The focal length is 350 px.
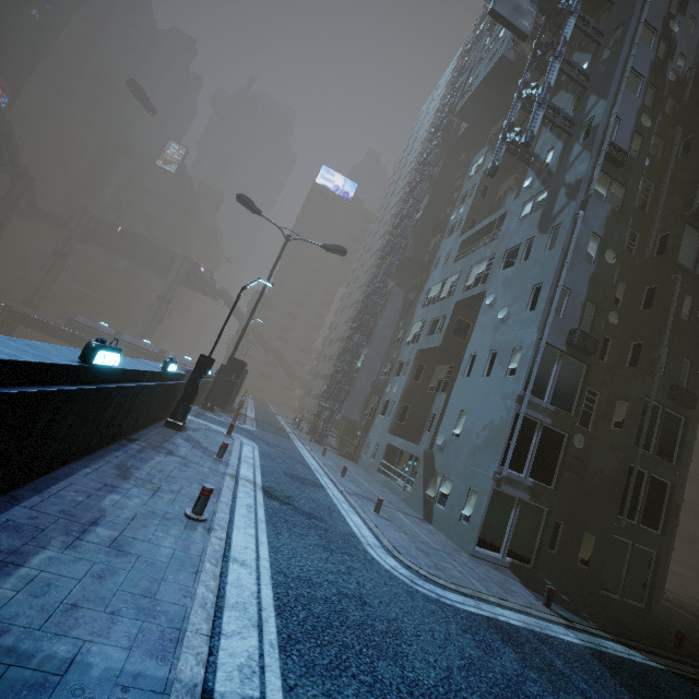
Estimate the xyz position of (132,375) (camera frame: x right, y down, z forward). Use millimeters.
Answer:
(-5404, 640, 8711)

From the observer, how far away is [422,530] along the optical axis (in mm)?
13219

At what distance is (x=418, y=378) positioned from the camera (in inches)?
947

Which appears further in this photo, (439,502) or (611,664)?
(439,502)

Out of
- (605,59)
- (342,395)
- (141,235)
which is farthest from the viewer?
(141,235)

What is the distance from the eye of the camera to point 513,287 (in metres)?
16.6

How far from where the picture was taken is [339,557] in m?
7.70

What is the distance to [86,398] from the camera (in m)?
6.34

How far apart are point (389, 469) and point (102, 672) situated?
2016cm

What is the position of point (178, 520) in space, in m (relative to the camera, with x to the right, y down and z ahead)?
(-3.14, 3.14, 6.42)

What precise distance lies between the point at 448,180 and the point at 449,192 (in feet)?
4.74

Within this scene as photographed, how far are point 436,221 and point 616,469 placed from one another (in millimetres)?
24465

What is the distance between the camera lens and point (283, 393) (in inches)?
3009

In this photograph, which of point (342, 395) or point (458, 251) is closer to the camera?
point (458, 251)

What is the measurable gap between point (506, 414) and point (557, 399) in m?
2.46

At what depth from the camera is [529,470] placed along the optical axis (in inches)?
525

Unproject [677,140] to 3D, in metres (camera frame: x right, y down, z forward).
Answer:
(17.45, -11.12, 18.58)

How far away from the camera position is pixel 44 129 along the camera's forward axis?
3135 inches

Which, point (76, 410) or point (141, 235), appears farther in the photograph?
point (141, 235)

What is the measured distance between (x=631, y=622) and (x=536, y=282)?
12979 mm

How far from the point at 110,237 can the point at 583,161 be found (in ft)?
225

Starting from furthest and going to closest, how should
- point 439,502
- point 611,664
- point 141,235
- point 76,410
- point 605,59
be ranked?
point 141,235
point 605,59
point 439,502
point 611,664
point 76,410

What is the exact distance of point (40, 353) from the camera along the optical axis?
17.9ft
